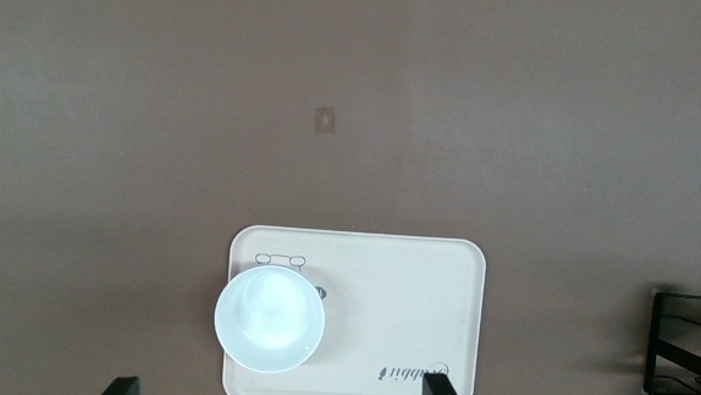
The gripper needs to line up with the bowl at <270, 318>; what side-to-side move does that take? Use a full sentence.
The horizontal offset in the image from the tool tip to the bowl at <270, 318> is 4.1cm left.
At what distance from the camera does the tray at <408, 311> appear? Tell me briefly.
The tray at <408, 311> appears at a camera distance of 57.5cm.
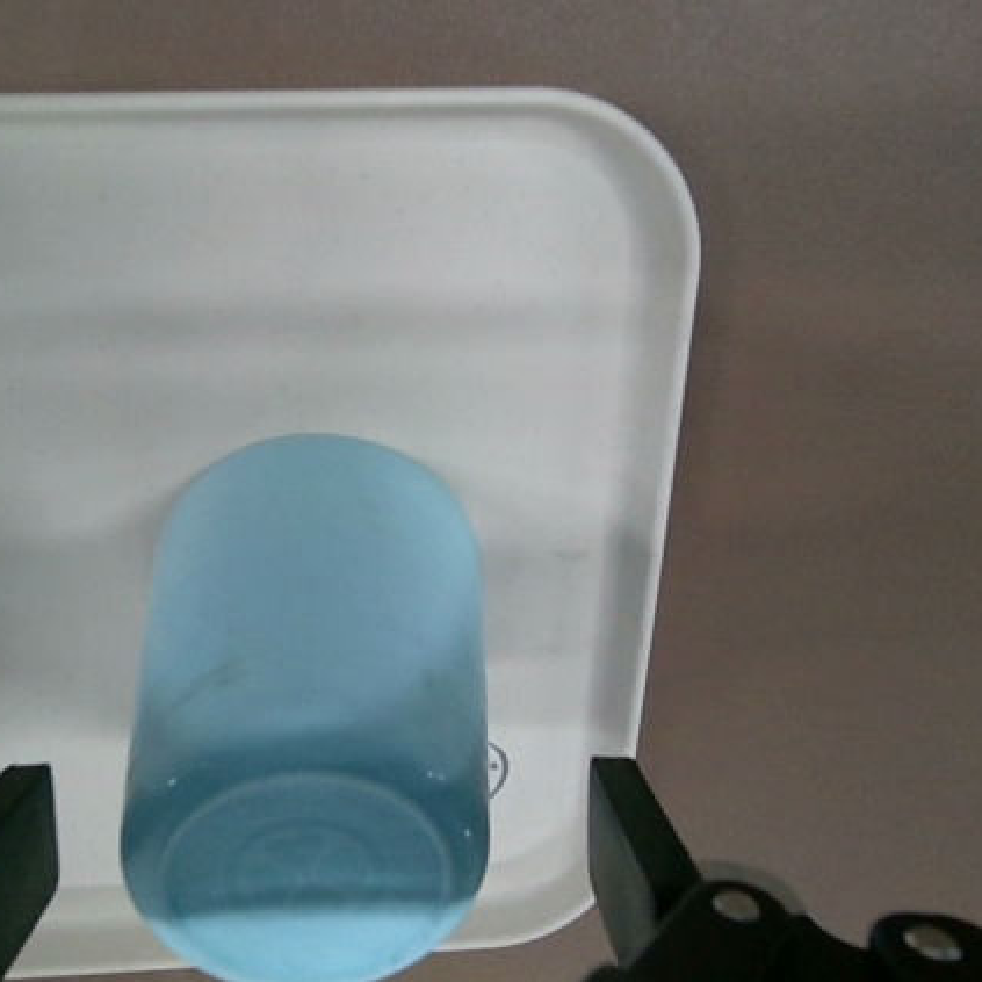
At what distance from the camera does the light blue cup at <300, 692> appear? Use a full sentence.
The light blue cup at <300, 692> appears at a camera distance of 12.9cm.
